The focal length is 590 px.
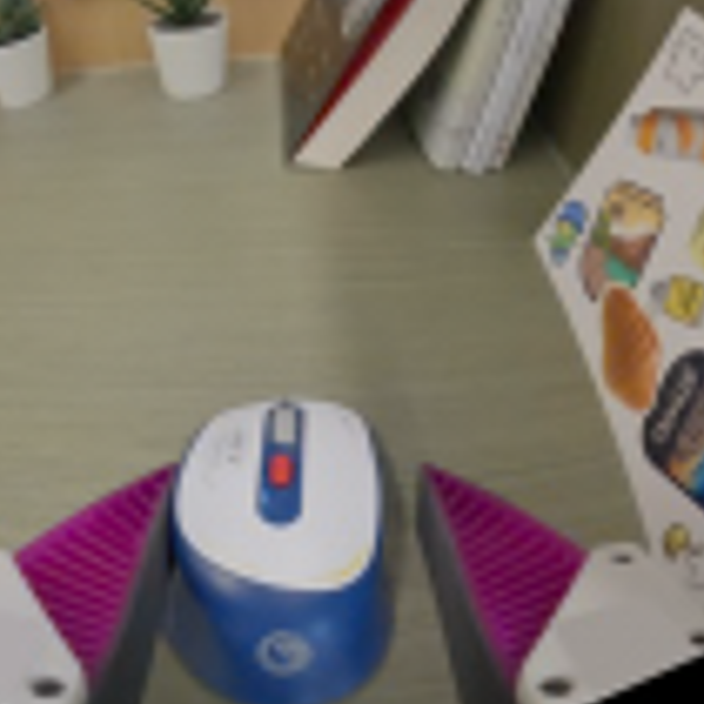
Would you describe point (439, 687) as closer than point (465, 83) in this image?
Yes

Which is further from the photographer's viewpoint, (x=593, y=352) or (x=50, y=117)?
(x=50, y=117)

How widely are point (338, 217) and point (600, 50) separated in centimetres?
18.3

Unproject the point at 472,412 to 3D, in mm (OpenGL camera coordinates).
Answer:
(49, -25, -235)

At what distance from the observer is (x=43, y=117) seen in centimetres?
36.8

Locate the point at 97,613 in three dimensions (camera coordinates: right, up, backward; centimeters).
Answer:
(-4.3, -4.9, -9.1)

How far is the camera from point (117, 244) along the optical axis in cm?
28.5

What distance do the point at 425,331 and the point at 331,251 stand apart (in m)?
0.066

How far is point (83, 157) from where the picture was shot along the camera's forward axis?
336 mm

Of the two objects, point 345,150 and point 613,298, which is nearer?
point 613,298

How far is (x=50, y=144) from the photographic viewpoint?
34.5 centimetres

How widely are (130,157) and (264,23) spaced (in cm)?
17.6

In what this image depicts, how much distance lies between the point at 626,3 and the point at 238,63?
310 millimetres

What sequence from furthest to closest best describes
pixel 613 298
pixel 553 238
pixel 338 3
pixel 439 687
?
pixel 338 3, pixel 553 238, pixel 613 298, pixel 439 687

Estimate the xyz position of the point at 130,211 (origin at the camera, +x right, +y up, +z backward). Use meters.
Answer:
(-0.123, 0.076, -0.303)

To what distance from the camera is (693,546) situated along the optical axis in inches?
6.91

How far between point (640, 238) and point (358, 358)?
13.3cm

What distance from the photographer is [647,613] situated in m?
0.085

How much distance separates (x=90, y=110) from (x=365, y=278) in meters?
0.260

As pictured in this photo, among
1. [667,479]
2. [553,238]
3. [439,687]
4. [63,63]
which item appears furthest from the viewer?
[63,63]

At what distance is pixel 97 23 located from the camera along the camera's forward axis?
38.5cm

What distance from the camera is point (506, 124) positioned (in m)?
0.316

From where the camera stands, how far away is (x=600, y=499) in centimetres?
21.0
